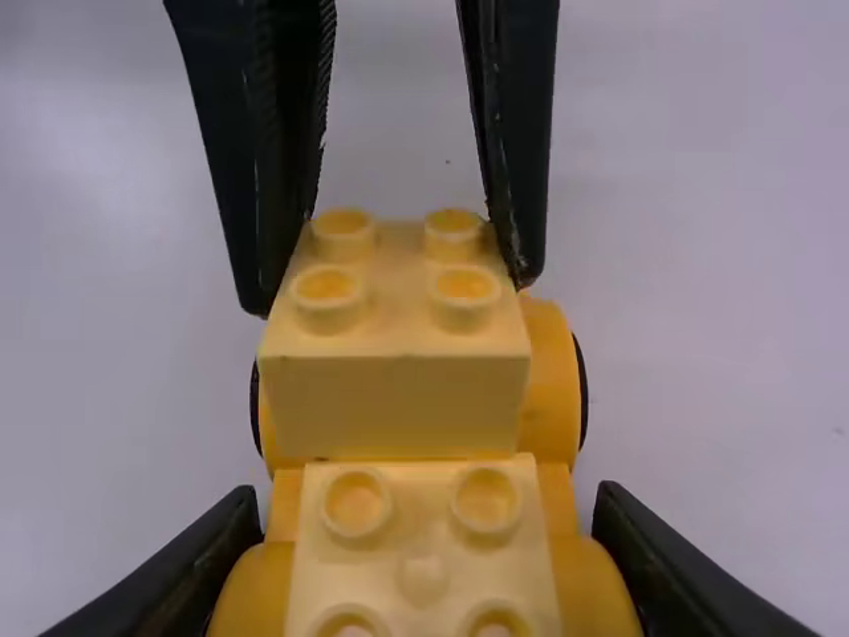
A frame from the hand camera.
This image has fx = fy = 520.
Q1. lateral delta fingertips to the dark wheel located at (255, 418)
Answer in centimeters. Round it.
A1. Left 3 centimeters.

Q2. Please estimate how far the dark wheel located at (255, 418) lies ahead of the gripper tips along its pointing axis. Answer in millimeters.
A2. 6 millimeters.

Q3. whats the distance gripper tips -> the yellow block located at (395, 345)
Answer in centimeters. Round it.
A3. 4 centimeters.

